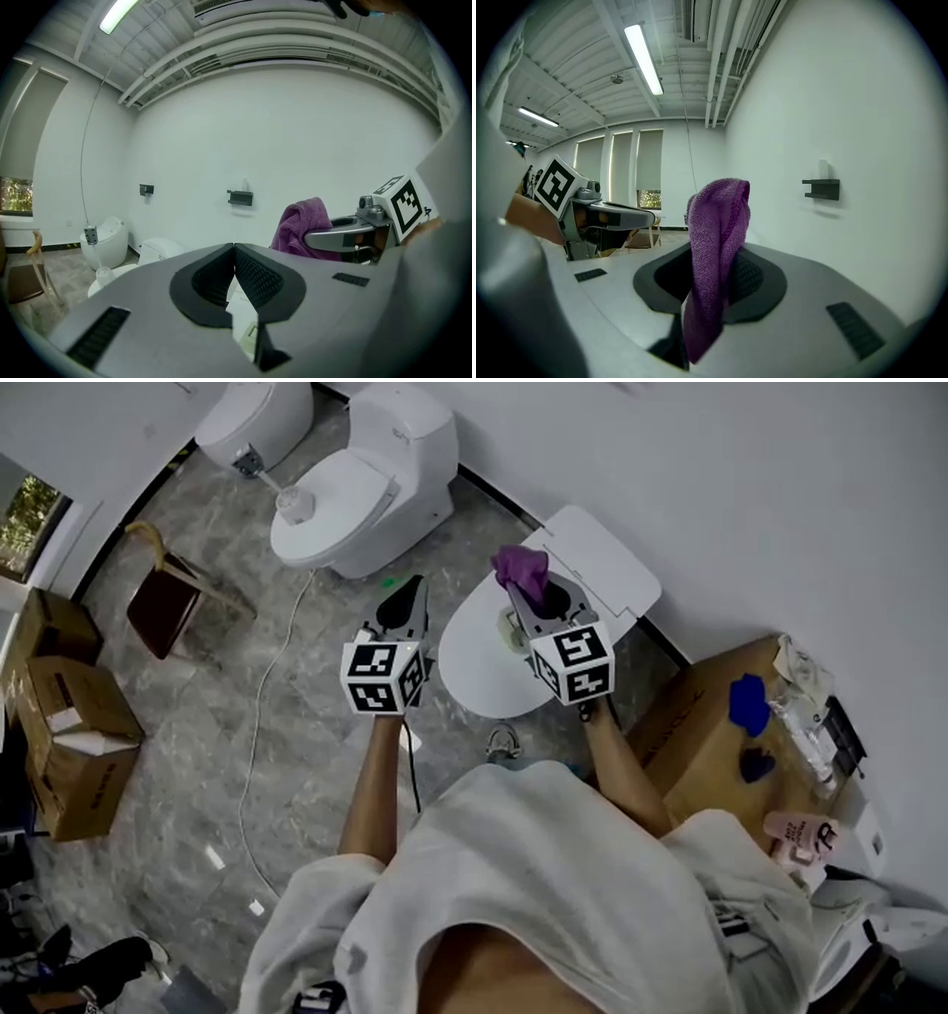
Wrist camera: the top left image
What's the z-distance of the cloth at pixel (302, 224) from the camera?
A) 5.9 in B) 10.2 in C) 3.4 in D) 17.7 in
A
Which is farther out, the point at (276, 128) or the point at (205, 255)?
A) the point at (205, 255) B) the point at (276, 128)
B
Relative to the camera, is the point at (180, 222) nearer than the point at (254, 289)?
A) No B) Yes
A
